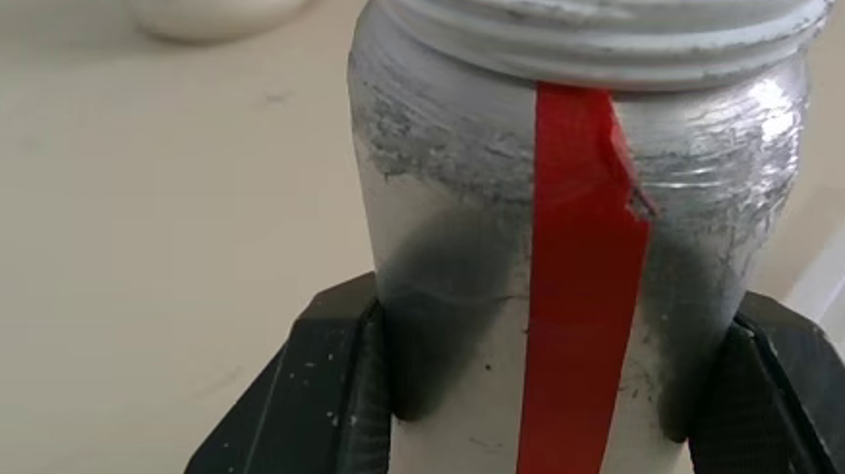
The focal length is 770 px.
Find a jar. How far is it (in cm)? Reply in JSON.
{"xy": [581, 134], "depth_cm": 6.1}
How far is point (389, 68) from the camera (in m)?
0.066
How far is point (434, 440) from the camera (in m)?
0.086
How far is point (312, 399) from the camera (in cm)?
6.9
